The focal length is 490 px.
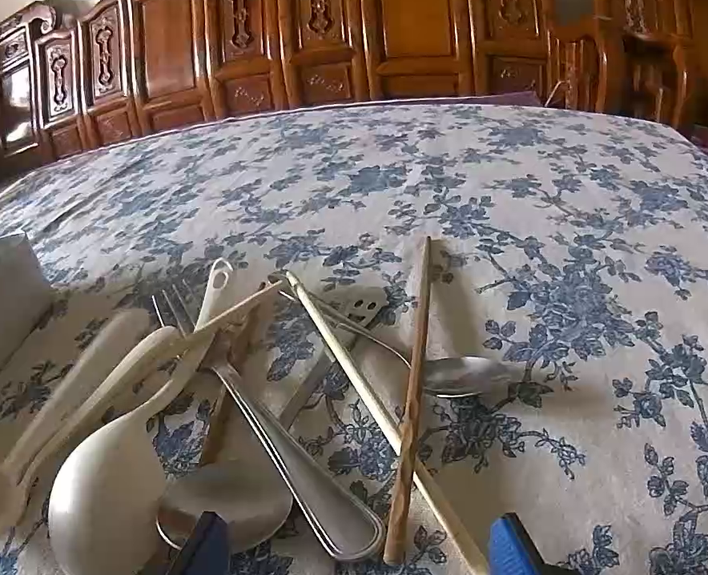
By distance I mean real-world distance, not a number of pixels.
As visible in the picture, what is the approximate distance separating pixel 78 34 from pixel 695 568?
73.23 inches

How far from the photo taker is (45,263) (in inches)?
14.74

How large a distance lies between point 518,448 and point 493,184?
25.0cm

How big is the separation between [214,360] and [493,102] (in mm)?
1034

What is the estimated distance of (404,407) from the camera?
18.5 cm

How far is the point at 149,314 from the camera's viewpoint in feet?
0.882

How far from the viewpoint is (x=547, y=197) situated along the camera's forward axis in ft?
1.113

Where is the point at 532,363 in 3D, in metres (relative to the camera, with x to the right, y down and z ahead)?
(0.075, 0.030, 0.197)

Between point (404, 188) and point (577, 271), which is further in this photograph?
point (404, 188)

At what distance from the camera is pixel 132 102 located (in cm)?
136.3

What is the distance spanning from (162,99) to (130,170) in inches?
36.88

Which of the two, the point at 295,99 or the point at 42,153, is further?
the point at 42,153

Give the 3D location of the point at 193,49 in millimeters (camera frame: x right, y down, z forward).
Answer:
(-454, -719, 1274)

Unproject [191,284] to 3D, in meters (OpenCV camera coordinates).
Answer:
(-0.098, -0.004, 0.289)

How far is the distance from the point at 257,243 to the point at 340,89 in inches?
41.12

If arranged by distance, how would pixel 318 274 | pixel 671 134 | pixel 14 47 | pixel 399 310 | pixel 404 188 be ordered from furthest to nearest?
pixel 14 47 → pixel 671 134 → pixel 404 188 → pixel 318 274 → pixel 399 310

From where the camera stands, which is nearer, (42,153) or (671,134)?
(671,134)

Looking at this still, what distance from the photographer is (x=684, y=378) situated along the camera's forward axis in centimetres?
17.8

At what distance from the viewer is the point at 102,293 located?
0.995 ft

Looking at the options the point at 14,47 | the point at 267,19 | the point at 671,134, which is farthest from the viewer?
the point at 14,47

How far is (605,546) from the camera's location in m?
0.123

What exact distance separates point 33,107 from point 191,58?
70.0 cm

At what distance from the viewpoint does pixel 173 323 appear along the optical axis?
258mm
